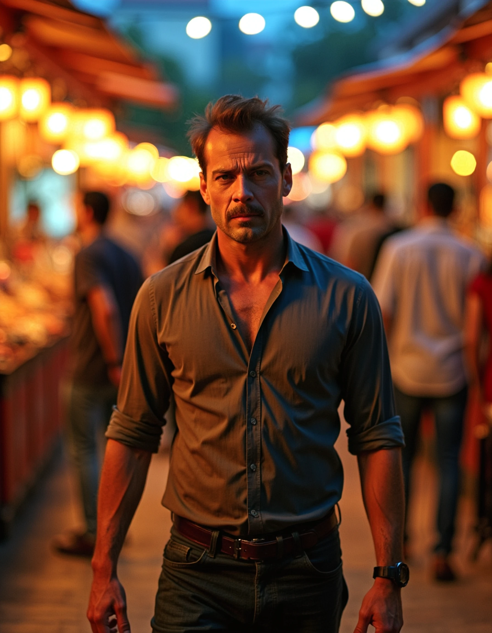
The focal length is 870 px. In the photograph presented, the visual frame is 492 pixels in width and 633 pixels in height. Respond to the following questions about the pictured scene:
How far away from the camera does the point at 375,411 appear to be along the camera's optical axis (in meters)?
2.35

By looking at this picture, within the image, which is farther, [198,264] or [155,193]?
[155,193]

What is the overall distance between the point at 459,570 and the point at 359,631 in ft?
9.33

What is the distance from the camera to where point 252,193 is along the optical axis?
7.36 feet

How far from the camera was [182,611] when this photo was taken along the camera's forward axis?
225cm

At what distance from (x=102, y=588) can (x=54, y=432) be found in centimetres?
532

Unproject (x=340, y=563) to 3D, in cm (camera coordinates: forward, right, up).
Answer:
(237, 25, -67)

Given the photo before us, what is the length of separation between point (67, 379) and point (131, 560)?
3.63 feet

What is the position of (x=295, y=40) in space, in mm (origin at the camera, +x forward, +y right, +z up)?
(47188, 2663, 14903)

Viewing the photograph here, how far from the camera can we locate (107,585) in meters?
2.30

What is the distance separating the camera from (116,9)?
30.1m

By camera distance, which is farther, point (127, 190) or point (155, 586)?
point (127, 190)

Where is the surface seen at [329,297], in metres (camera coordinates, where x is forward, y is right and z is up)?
(2.30, 0.22, 0.05)

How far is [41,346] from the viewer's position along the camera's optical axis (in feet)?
22.6

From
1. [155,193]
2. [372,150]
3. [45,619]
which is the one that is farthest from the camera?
[155,193]

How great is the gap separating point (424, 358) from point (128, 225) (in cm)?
915

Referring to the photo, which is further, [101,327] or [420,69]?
[420,69]

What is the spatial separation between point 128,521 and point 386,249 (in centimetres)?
339

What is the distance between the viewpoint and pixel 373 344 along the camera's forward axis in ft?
7.64

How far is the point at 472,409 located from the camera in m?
6.13

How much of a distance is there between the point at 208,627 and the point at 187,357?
69cm

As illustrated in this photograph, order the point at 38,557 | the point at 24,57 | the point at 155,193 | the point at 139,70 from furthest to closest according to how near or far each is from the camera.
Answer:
the point at 155,193, the point at 139,70, the point at 24,57, the point at 38,557

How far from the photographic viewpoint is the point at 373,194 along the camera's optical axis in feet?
27.2
